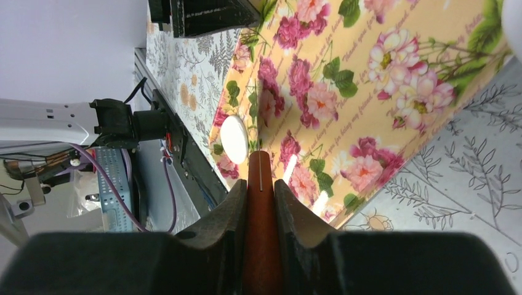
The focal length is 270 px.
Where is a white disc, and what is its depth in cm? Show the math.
Position in the image: (232, 132)
Opposite edges: (229, 116), (240, 163)
Apparent span = √((240 − 229)² + (163 − 116)²) = 48 px
Actual span ≈ 6.3 cm
Distance = focal length × actual span / apparent span = 270 × 6.3 / 48 = 35.4 cm
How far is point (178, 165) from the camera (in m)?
0.554
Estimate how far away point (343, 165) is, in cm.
21.7
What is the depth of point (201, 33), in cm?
24.8
